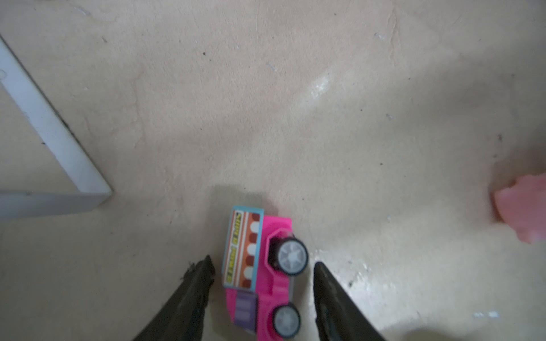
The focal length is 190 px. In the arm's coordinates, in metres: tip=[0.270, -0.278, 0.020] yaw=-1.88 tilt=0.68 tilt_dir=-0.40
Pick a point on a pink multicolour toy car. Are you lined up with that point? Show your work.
Pink multicolour toy car: at (256, 278)
Where the gripper would land, going straight down: (260, 274)
Offset right in the picture ≈ -0.002 m
Offset up in the picture ≈ 0.004 m
Picture right, in the arm's axes = (cos(yaw), sin(yaw)) = (cos(-1.88), sin(-1.88)) = (-0.304, -0.953)
Picture up, in the arm's axes = (-sin(yaw), cos(yaw)) = (0.953, -0.304)
Move = offset right × picture right + offset up × picture up = -0.002 × (-0.304, -0.953) + 0.004 × (0.953, -0.304) = (0.004, 0.001) m
Target = tip + move = (0.270, -0.278) + (0.004, 0.001) = (0.274, -0.277) m
Length of the move = √(0.004² + 0.001²) = 0.004 m
Lined up (within 0.02 m)? 0.004 < 0.02, so yes
